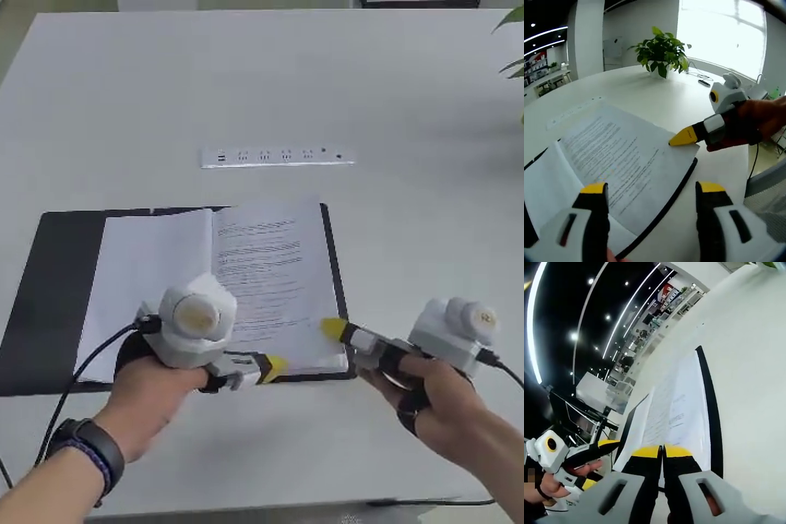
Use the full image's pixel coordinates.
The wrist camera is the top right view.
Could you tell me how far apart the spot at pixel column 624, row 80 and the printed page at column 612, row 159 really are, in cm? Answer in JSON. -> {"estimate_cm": 61.7}
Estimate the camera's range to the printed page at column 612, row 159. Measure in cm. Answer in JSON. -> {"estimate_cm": 21.1}
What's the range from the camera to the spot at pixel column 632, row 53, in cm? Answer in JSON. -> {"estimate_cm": 234.9}
